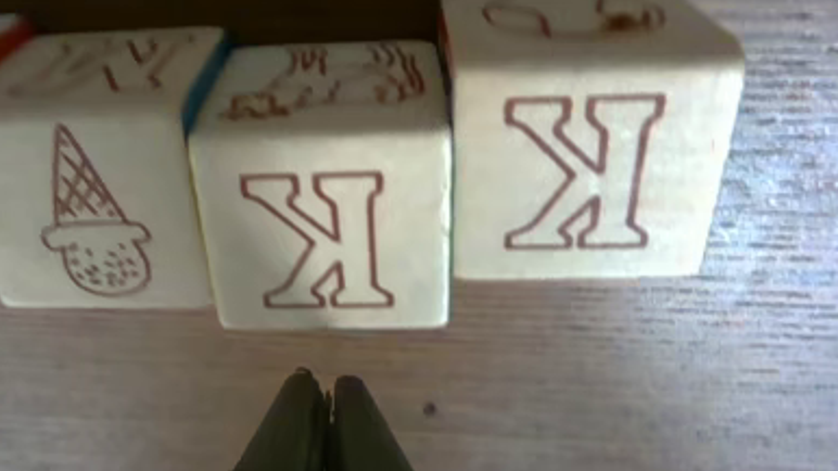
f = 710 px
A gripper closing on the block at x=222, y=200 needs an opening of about 3.0 centimetres.
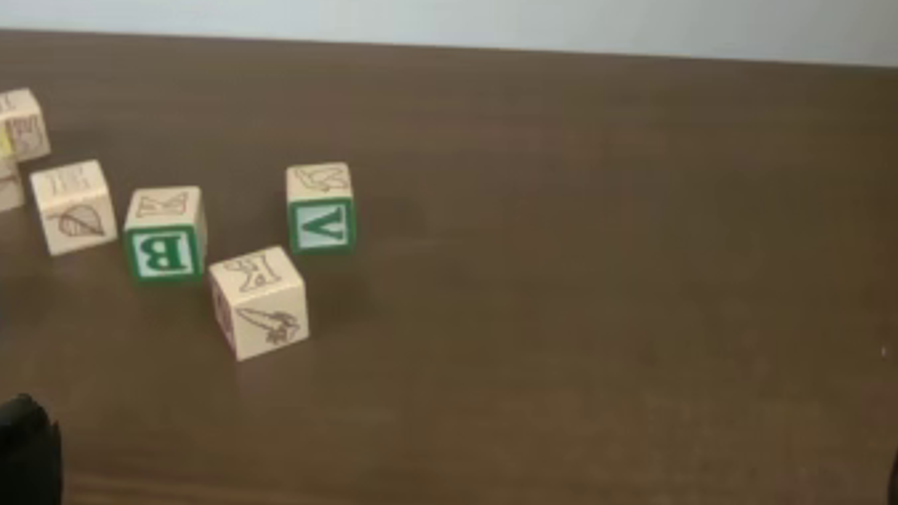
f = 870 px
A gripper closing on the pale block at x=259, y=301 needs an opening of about 3.7 centimetres.
